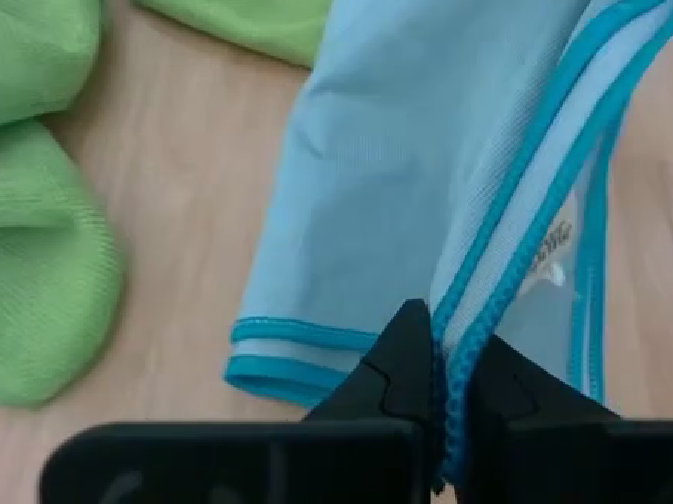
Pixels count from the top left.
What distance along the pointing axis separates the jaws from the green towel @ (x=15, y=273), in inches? 1.6 inches
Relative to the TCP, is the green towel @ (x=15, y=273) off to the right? No
